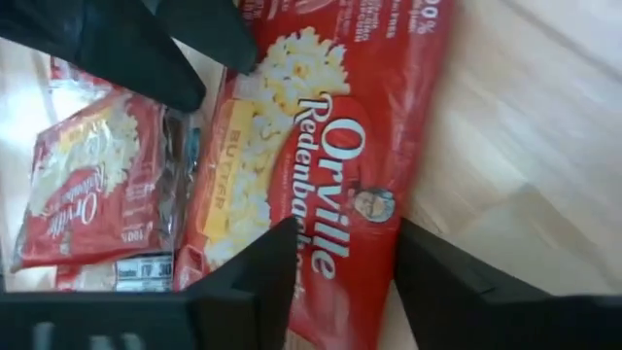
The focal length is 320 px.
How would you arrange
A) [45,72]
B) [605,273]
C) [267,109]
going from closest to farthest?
[605,273] < [267,109] < [45,72]

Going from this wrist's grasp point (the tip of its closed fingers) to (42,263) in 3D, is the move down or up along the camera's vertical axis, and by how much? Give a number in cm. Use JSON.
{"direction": "down", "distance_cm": 3.5}

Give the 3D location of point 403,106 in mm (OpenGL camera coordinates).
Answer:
(27, 21, -93)

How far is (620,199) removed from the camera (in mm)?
83

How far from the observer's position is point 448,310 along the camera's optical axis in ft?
0.223

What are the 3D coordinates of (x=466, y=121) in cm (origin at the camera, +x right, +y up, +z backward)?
(5.2, 1.9, -10.5)

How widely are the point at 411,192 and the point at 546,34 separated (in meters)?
0.065

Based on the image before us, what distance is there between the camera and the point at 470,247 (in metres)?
0.100

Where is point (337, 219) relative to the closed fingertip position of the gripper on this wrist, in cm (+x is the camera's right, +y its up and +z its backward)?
(-0.3, 0.5, 1.3)

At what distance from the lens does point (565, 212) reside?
0.089m

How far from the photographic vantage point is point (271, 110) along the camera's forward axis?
11.4 cm

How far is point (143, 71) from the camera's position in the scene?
104mm

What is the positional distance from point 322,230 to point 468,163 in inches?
2.11

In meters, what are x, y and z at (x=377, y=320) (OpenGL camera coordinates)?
(0.020, -0.044, -0.095)

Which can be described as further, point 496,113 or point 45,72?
point 45,72

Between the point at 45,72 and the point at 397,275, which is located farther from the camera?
the point at 45,72

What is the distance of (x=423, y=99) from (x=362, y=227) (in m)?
0.043

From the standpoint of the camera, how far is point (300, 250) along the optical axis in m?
0.101

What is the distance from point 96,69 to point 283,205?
76 millimetres

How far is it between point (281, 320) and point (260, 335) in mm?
20

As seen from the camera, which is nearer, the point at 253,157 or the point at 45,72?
the point at 253,157

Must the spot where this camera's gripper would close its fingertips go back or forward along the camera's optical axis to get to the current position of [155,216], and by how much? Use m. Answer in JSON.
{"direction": "forward", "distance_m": 0.040}

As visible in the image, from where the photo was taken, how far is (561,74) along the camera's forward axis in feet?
0.309

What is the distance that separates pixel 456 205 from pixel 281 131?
65 mm

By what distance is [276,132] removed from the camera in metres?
0.112

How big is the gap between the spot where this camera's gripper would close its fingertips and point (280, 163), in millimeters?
32

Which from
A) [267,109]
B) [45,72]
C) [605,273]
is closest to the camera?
[605,273]
